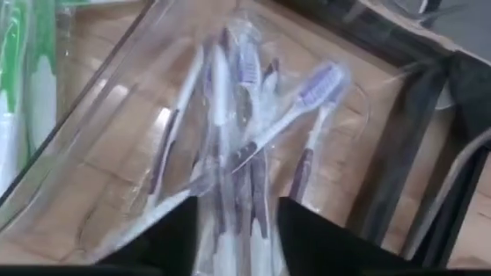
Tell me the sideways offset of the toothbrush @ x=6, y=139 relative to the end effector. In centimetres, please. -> 12.1 cm to the left
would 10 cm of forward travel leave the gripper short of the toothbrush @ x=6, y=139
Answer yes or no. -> no
